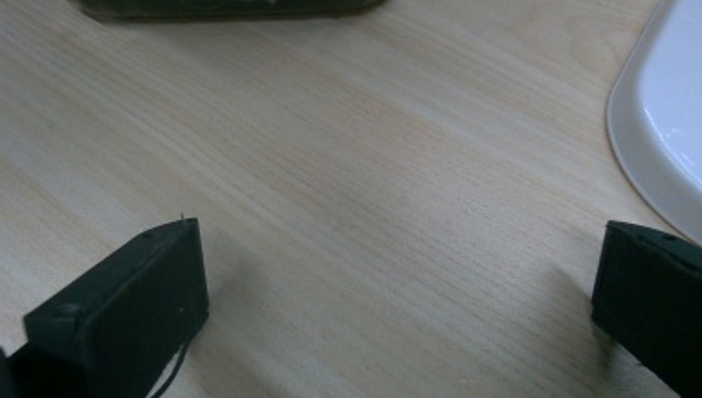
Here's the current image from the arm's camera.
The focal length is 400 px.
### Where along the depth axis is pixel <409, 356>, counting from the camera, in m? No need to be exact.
0.09

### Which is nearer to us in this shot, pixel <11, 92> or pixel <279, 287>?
pixel <279, 287>

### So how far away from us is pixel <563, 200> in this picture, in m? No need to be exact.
0.11

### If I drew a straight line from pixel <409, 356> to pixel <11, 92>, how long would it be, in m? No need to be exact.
0.15

